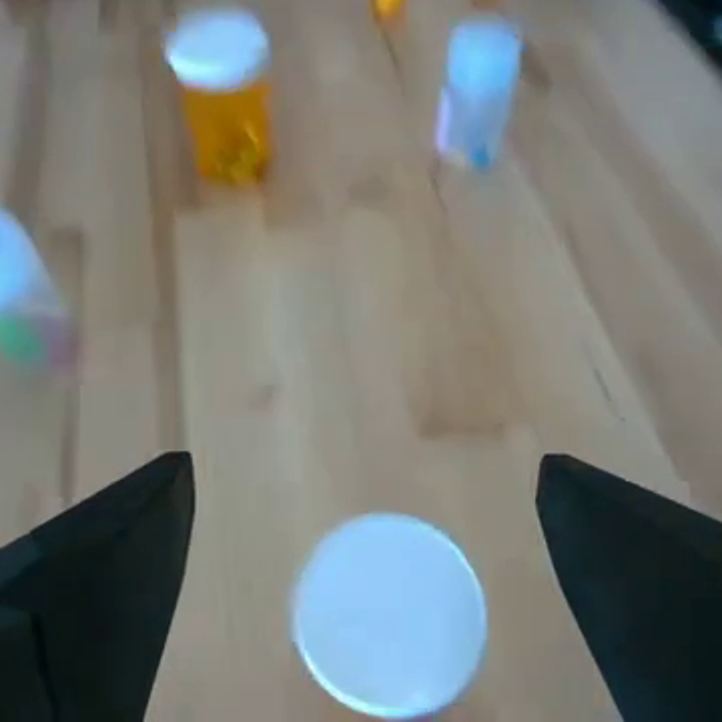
Query: How deep is the round white cap at <486, 47> relative to the fingertips, in the gripper's pointing direction?
Options: 22.6 cm | 12.1 cm
Result: 22.6 cm
Query: how far is the bottle at <217, 41> in front of gripper along the direction its pointing
Options: 31.8 cm | 11.2 cm | 22.5 cm | 15.8 cm
Result: 22.5 cm
Query: Gripper-to-round white cap at <486, 47> alignment offset, please.
Options: right 6.8 cm, then down 9.2 cm | left 6.8 cm, then down 9.2 cm | left 6.8 cm, then up 9.2 cm | right 6.8 cm, then up 9.2 cm
Result: right 6.8 cm, then up 9.2 cm
Query: Shift the hand to face the bottle at <217, 41>: how much over and up or down?
Options: left 5.3 cm, then down 9.4 cm | right 5.3 cm, then down 9.4 cm | left 5.3 cm, then up 9.4 cm | right 5.3 cm, then up 9.4 cm
Result: left 5.3 cm, then up 9.4 cm
